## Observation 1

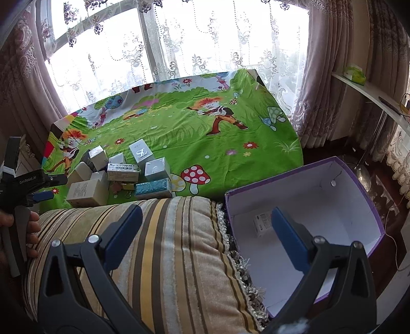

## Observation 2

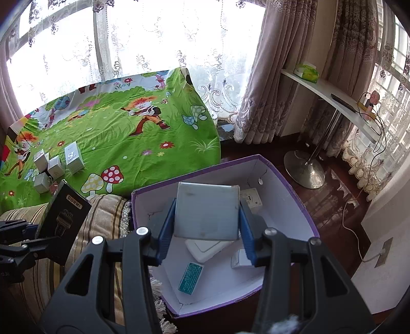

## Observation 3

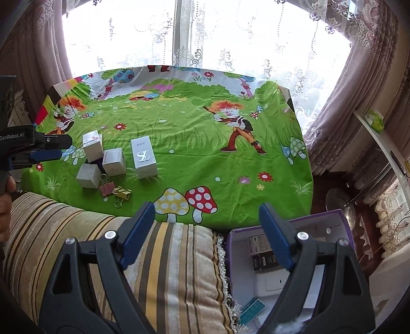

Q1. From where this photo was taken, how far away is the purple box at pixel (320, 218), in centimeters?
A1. Roughly 29.1 cm.

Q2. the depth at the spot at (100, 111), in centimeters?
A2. 44.2 cm from the camera.

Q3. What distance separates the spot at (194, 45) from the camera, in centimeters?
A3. It's roughly 58.3 cm from the lens.

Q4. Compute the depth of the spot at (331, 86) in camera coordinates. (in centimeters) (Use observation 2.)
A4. Maybe 80.5 cm.

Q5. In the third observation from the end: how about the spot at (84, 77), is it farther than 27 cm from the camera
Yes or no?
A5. Yes.

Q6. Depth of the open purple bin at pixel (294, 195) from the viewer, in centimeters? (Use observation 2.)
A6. Depth: 29.3 cm.

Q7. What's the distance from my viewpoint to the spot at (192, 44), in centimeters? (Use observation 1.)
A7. 64.1 cm.

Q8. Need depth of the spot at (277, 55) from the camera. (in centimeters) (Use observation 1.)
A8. Somewhere near 70.8 cm.

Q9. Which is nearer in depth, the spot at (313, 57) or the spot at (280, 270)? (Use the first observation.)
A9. That would be the spot at (280, 270).

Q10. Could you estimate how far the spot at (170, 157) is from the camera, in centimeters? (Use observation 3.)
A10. 33.9 cm, roughly.

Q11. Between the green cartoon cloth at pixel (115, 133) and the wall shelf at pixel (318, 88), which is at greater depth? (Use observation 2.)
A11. I think the wall shelf.

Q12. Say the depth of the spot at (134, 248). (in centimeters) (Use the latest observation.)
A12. About 7.3 cm.

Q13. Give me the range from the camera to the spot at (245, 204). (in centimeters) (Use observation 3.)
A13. 28.2 cm, roughly.

